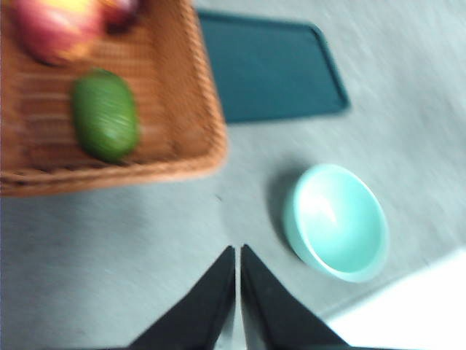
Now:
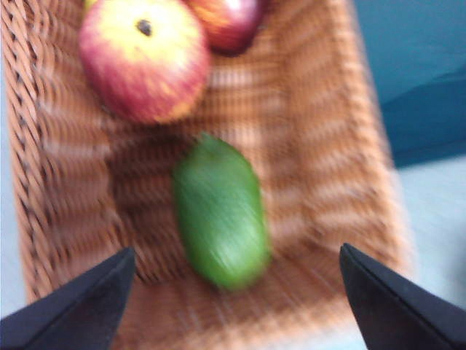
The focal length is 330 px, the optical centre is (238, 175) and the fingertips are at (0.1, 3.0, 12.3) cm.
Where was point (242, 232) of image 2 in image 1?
[118, 116]
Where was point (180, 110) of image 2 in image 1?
[79, 49]
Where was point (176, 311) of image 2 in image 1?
[69, 160]
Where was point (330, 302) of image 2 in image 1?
[179, 162]
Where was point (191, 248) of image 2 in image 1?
[81, 123]
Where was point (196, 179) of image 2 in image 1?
[90, 84]
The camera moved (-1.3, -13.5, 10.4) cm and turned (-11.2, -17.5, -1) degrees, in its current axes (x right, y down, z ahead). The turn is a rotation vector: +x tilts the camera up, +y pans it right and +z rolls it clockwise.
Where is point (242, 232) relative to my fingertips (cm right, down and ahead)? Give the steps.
Match in image 1: (118, 116)
Lens distortion: small
Corrected for the turn = (118, 116) rotated by (11.2, 17.5, 1) degrees = (222, 50)
Disparity in y = 50 - 232 = -182 px
Pixels from centre = 50 - 175 = -125 px
Depth = (focal length × move down - pixels from centre × move ahead) / disparity = (330 × (-13.5) - (-125) × 10.4) / (-182) = (-4455 - (-1300)) / (-182) = -3155 / (-182) = 17.3 cm
Right of the camera = (x - centre x) × depth / focal length = (242 - 238) × 17.3 / 330 = 0.2 cm
Down from the camera = (y - centre y) × depth / focal length = (232 - 175) × 17.3 / 330 = 3.0 cm
Offset = (right, down, depth) - fingertips = (0.2, 3.0, 17.3) - (0.1, 3.0, 12.3) = (0.1, 0.0, 5.0) cm
Between the fingers? no
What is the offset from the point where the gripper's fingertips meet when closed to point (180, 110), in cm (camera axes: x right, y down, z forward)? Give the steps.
Match in image 1: (79, 49)
Lens distortion: small
Corrected for the turn = (79, 49) rotated by (11.2, 17.5, 1) degrees = (184, -17)
Disparity in y = -17 - 110 = -127 px
Pixels from centre = -17 - 175 = -192 px
Depth = (focal length × move down - pixels from centre × move ahead) / disparity = (330 × (-13.5) - (-192) × 10.4) / (-127) = (-4455 - (-1996.8)) / (-127) = -2458.2 / (-127) = 19.4 cm
Right of the camera = (x - centre x) × depth / focal length = (180 - 238) × 19.4 / 330 = -3.4 cm
Down from the camera = (y - centre y) × depth / focal length = (110 - 175) × 19.4 / 330 = -3.8 cm
Offset = (right, down, depth) - fingertips = (-3.4, -3.8, 19.4) - (0.1, 3.0, 12.3) = (-3.5, -6.8, 7.1) cm
Between the fingers? no
